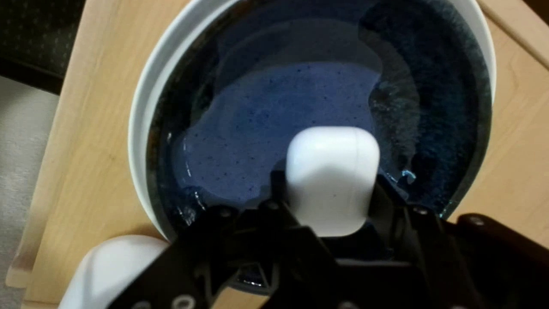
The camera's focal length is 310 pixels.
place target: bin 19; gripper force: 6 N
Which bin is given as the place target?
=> The place target is bin 19.
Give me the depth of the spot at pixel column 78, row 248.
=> Approx. 25.0 centimetres.
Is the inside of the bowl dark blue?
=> Yes, the inside of the bowl is dark blue.
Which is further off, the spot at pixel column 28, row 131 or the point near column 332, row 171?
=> The spot at pixel column 28, row 131.
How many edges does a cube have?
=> A cube has twelve edges.
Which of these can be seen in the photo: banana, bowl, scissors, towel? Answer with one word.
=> Bowl
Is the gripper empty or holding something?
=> The gripper is holding a smooth white object.
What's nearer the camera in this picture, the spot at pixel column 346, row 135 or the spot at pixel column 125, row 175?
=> The spot at pixel column 346, row 135.
